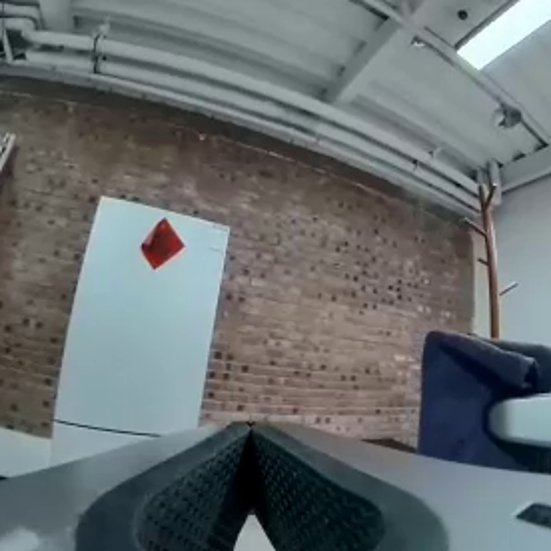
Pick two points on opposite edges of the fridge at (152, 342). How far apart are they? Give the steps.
Physical size ≈ 53.1 cm
Edge pixels: (66, 328), (209, 352)
Size in pixels = √((209 − 66)² + (352 − 328)²) = 145 px
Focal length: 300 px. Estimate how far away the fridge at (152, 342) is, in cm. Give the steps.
Depth = focal length × physical size ÷ size in pixels = 300 × 53.1 ÷ 145 = 109.9 cm
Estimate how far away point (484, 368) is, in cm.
14.4
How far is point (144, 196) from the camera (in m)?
1.748
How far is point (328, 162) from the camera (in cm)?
221.4
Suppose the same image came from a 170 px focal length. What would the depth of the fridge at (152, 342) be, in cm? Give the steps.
Depth = focal length × physical size ÷ size in pixels = 170 × 53.1 ÷ 145 = 62.3 cm
